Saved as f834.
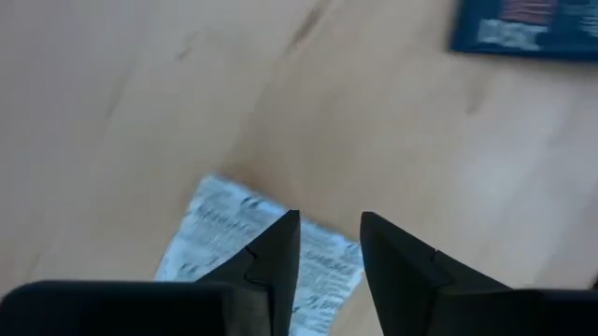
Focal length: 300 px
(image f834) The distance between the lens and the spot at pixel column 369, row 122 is 139 mm.
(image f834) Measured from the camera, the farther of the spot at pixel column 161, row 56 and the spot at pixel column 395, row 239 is the spot at pixel column 161, row 56.
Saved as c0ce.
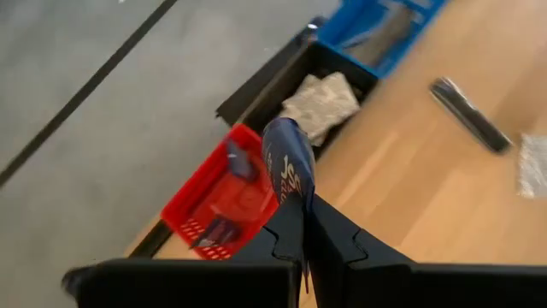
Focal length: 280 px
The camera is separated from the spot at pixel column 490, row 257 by 327 mm.
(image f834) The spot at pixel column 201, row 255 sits 136 mm from the camera.
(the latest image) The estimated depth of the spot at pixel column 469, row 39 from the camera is 405 mm.
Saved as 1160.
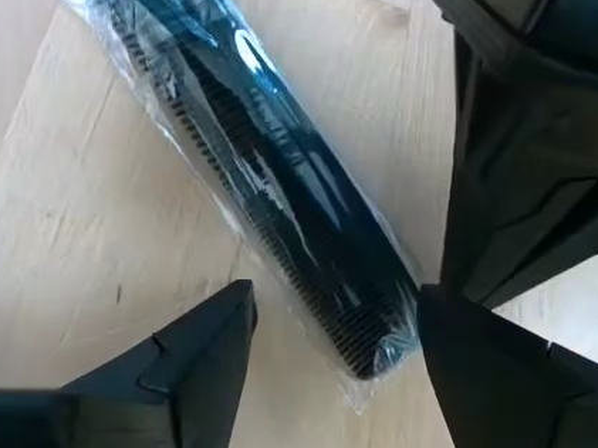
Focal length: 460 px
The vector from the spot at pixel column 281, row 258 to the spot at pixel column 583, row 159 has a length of 64 mm.
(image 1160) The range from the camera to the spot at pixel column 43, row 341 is 92 mm.
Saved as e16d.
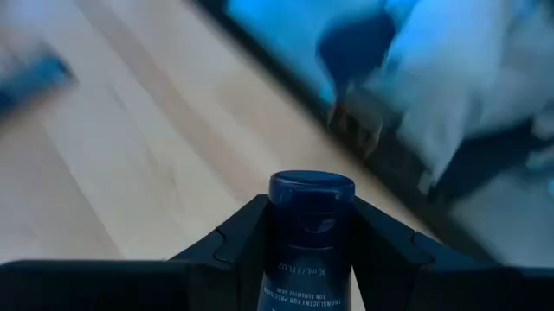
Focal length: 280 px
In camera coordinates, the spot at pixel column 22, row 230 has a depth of 220 mm.
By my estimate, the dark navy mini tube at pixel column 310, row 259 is 82 mm from the camera.
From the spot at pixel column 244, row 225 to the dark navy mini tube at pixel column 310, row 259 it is 23 mm.
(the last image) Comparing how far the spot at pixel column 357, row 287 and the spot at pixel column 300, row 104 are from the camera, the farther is the spot at pixel column 300, row 104.
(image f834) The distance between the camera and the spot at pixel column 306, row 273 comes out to 148 mm.
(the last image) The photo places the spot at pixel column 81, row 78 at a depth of 268 mm.
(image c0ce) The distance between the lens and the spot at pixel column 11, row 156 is 1445 mm.
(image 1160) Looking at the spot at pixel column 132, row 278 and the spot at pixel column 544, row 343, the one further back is the spot at pixel column 132, row 278.
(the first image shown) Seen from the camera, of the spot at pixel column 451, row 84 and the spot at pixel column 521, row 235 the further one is the spot at pixel column 521, row 235.
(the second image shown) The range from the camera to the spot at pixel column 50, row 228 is 1301 mm.
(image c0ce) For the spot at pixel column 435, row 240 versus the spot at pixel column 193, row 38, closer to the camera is the spot at pixel column 435, row 240.
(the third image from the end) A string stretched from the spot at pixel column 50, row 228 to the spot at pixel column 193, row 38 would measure 1182 mm.
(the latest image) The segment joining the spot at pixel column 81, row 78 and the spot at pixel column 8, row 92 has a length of 59 mm.
